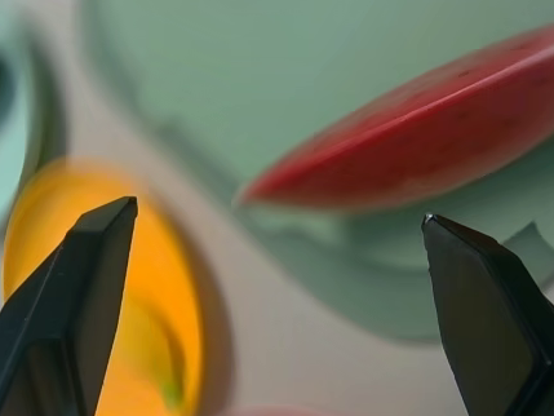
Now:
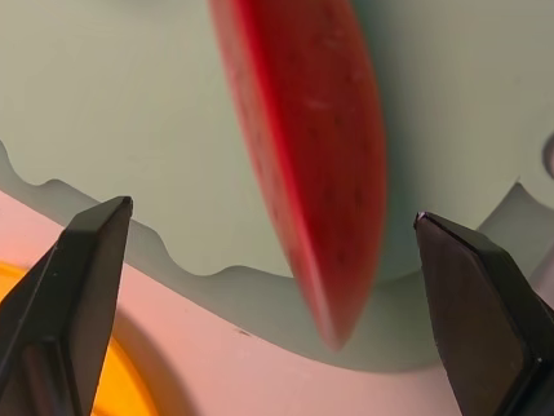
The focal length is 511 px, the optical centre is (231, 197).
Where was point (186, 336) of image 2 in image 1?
[241, 273]
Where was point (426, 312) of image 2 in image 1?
[435, 303]
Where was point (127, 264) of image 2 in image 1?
[210, 205]
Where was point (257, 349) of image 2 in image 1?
[295, 297]
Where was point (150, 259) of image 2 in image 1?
[230, 205]
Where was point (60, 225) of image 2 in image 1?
[165, 160]
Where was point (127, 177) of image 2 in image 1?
[230, 137]
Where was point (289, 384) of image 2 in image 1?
[312, 331]
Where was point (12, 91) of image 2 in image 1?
[156, 45]
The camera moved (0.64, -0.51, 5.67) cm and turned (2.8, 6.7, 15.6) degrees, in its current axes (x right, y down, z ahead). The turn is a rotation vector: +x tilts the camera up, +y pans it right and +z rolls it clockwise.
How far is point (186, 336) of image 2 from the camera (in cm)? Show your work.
In image 1: (241, 273)
Lens distortion: small
Corrected for the turn = (241, 273) rotated by (-2.8, -6.7, -15.6) degrees = (205, 301)
Shift in y = 301 − 336 = -35 px
Pixels from centre = 301 − 197 = 104 px
Depth = (focal length × move down − pixels from centre × move ahead) / shift = (511 × (-0.51) − 104 × 5.67) / (-35) = (-260.61 − 589.68) / (-35) = -850.29 / (-35) = 24.3 cm
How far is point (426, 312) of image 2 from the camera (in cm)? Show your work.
In image 1: (435, 303)
Lens distortion: small
Corrected for the turn = (435, 303) rotated by (-2.8, -6.7, -15.6) degrees = (394, 275)
Shift in y = 275 − 312 = -37 px
Pixels from centre = 275 − 197 = 78 px
Depth = (focal length × move down − pixels from centre × move ahead) / shift = (511 × (-0.51) − 78 × 5.67) / (-37) = (-260.61 − 442.26) / (-37) = -702.87 / (-37) = 19.0 cm
